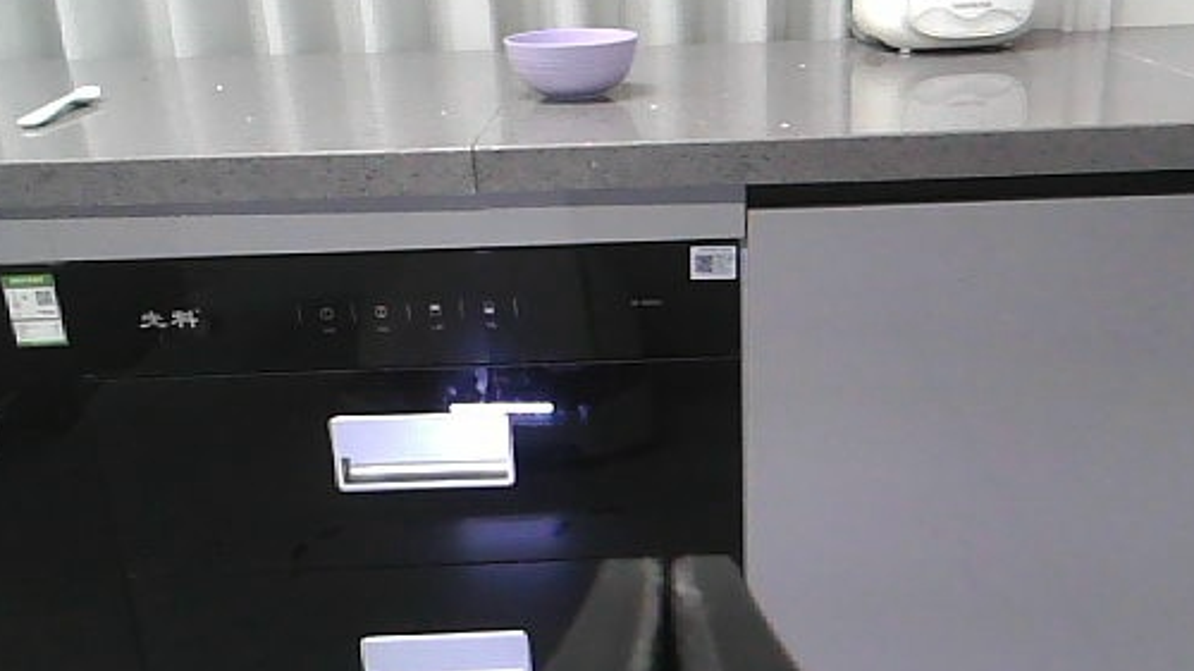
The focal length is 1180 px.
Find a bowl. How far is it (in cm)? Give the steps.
Location: (567, 63)
Edge pixels: (512, 64), (629, 64)
Span in the image = 629 − 512 = 117 px
True span ≈ 11.3 cm
Distance = focal length × true span / span in the image = 1180 × 11.3 / 117 = 114.0 cm
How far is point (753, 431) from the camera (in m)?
1.077
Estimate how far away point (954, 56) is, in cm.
134.5
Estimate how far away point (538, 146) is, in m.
0.969
